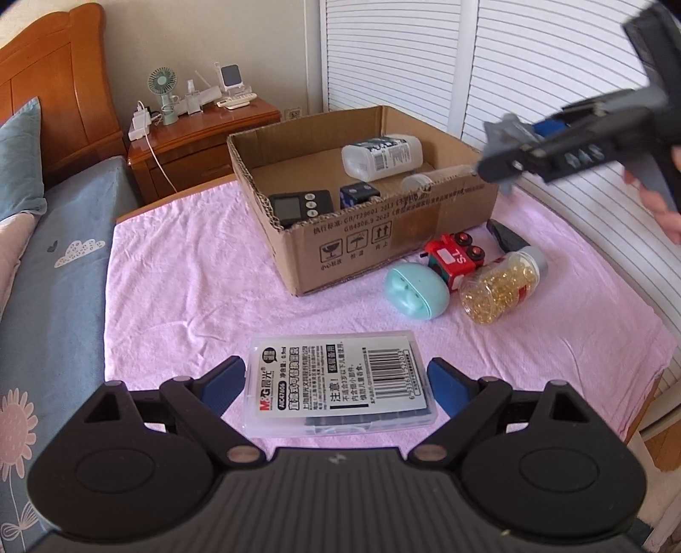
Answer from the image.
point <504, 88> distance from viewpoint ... 497mm
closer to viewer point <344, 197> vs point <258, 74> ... point <344, 197>
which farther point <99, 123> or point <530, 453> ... point <99, 123>
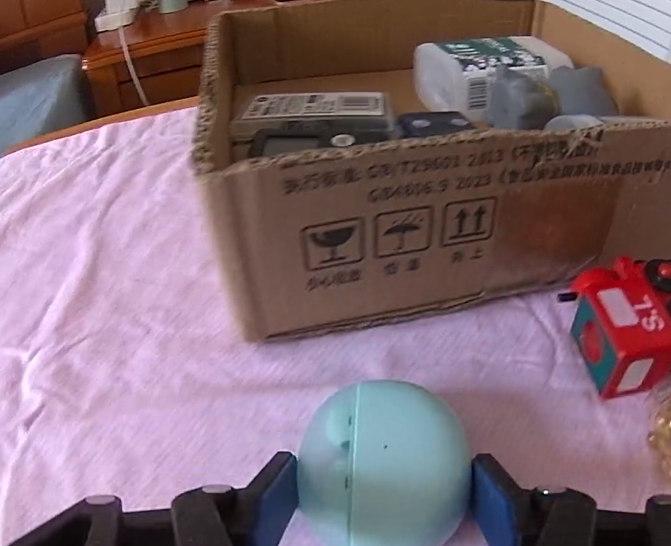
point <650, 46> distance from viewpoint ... 617mm
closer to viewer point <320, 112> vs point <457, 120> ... point <457, 120>
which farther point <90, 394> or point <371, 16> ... point <371, 16>
